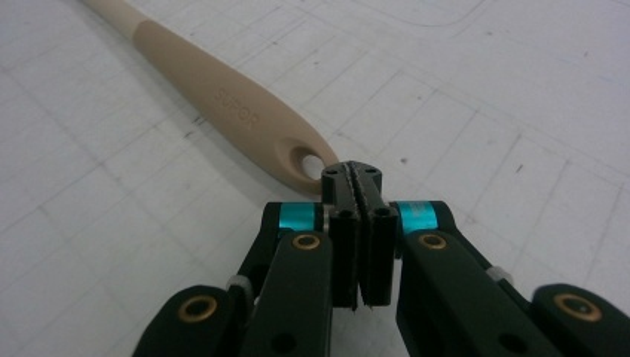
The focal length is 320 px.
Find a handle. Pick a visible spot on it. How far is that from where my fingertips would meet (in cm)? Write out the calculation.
Where the fingertips would meet: at (340, 196), depth ≈ 11.2 cm
Handle: at (263, 127), depth ≈ 10.0 cm
Ahead = object depth - fingertip depth = 10.0 - 11.2 = -1.2 cm
Right of the fingertips ≈ -2.5 cm
Down from the fingertips ≈ -2.2 cm
Straight-line distance = √(ahead² + right² + down²) = √((-1.2)² + (-2.5)² + (-2.2)²) = 3.5 cm
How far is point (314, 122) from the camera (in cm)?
13.5
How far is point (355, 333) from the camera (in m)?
0.092
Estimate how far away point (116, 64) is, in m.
0.151
